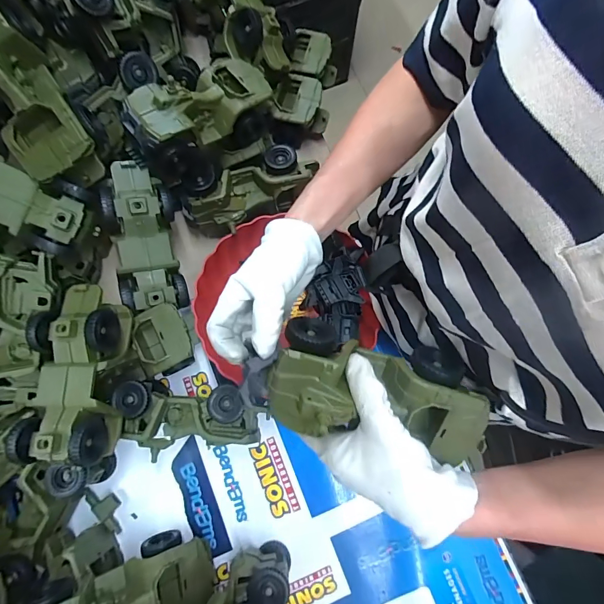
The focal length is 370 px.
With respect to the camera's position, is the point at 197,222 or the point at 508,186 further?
the point at 197,222

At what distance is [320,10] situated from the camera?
1.101 metres

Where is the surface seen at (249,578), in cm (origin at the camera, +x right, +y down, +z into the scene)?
(-5.8, 30.6, 40.9)

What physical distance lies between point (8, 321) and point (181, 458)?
0.260 m

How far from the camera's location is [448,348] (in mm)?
331

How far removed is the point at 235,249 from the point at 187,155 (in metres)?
0.130

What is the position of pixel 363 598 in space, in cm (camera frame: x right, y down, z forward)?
(7.6, 36.7, 45.7)

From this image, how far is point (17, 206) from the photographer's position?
404 millimetres

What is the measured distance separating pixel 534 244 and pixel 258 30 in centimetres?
45.8

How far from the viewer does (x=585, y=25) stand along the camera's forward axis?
0.154m

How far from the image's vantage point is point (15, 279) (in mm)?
396

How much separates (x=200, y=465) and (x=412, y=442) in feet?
1.056

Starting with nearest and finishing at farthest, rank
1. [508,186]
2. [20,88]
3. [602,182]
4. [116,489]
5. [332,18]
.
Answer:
[602,182], [508,186], [20,88], [116,489], [332,18]

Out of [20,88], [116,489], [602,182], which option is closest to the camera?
[602,182]

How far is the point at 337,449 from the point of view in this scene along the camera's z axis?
0.997 ft

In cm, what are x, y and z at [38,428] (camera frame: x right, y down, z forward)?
(-27.1, 13.0, 38.3)

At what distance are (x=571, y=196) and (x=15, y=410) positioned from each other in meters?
0.547

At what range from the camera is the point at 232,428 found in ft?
1.443

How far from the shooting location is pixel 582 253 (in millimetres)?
173

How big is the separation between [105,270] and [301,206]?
35.0 cm

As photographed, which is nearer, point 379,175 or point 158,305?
point 379,175

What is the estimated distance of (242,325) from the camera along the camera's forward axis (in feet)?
1.133

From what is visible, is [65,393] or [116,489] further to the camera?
[116,489]
